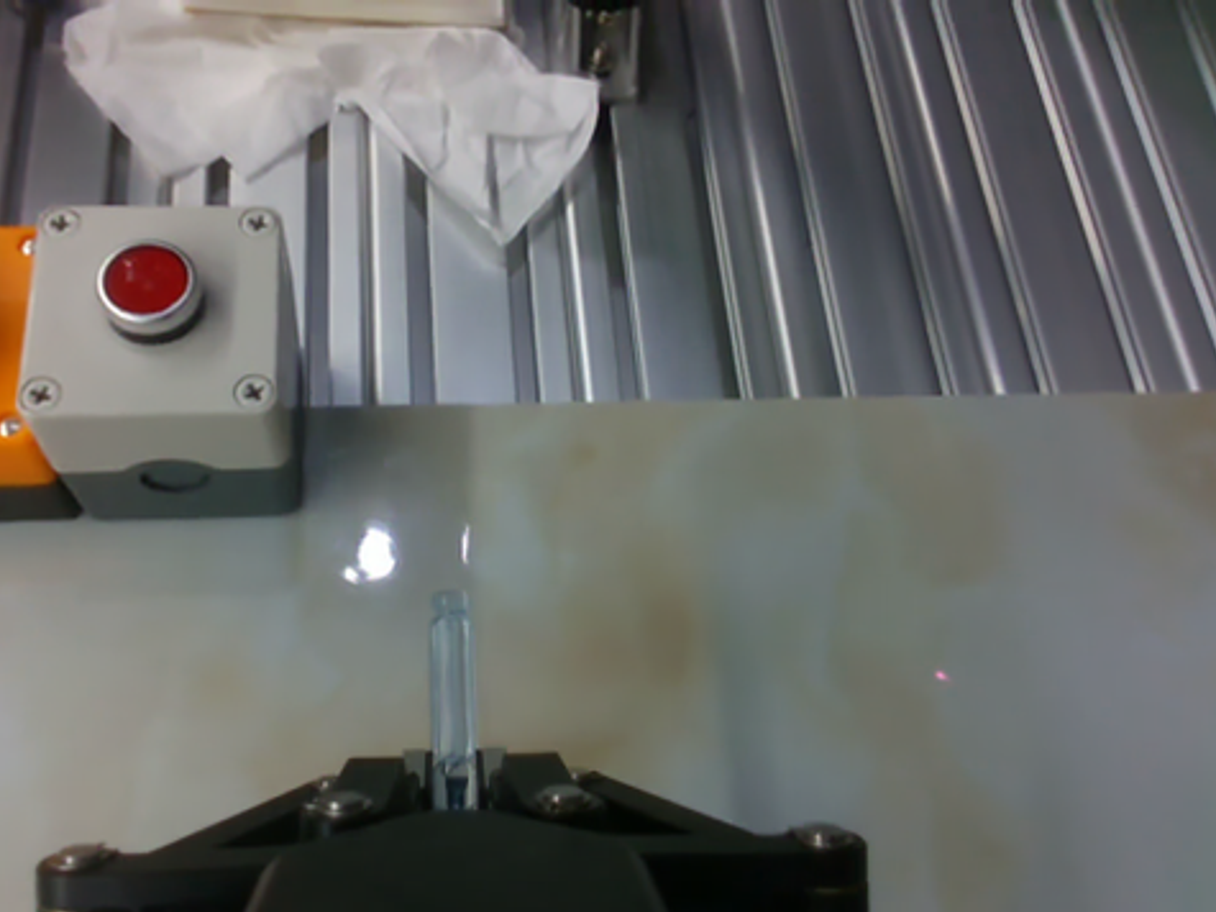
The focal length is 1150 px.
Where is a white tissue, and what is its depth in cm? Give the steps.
Location: (213, 85)
Edges: (68, 48), (582, 154)
Size in the image = √((582 - 68)² + (154 - 48)²) = 525 px
True size ≈ 21.7 cm
Distance from the camera = focal length × true size / size in the image = 1150 × 21.7 / 525 = 47.5 cm
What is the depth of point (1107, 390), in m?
0.453
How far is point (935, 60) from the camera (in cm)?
51.7
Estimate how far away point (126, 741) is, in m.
0.375
